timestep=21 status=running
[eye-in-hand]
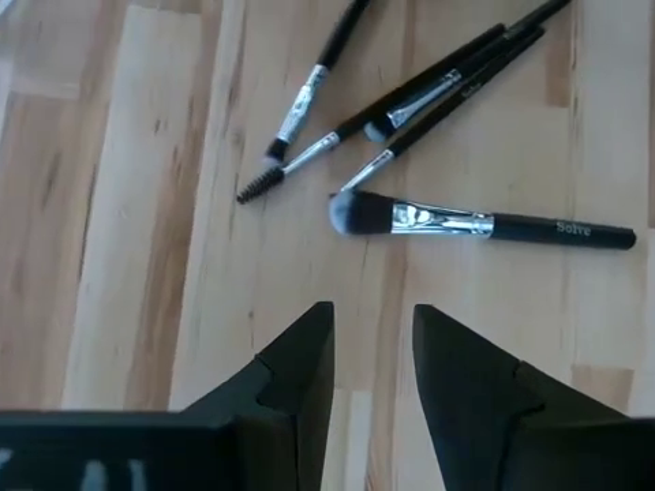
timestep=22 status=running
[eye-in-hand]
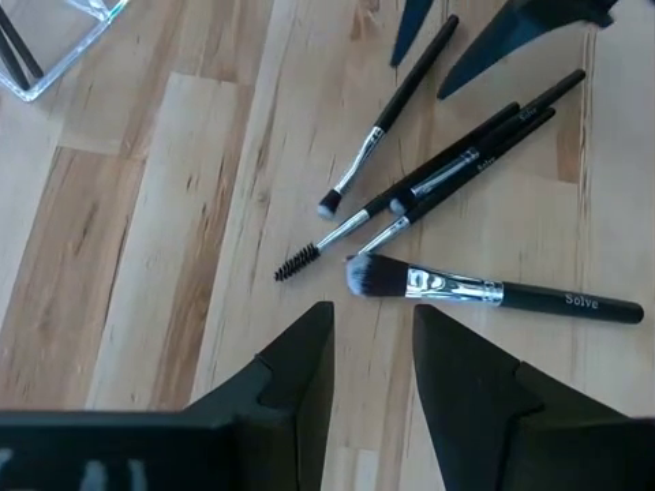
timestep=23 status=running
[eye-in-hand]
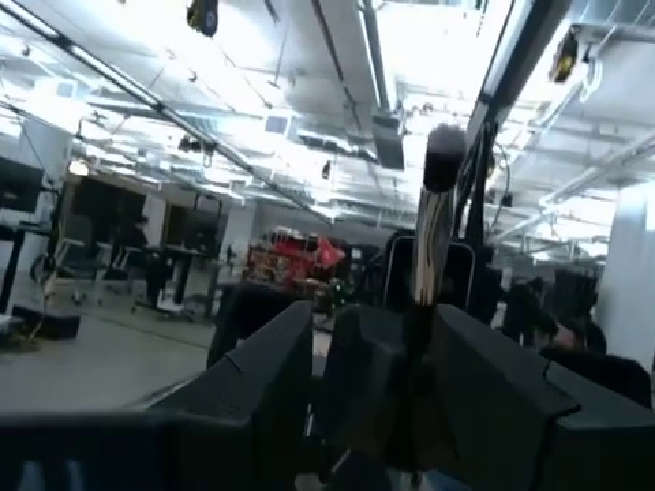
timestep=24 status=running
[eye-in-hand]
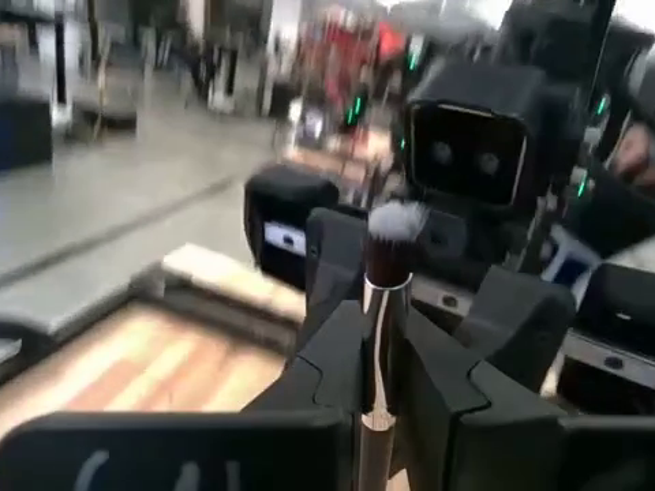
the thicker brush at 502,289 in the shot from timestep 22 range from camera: 206 millimetres
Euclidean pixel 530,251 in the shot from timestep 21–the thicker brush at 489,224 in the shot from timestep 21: 28 millimetres
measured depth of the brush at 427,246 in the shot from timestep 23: 108 millimetres
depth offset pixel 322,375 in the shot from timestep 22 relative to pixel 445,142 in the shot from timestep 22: -154 millimetres
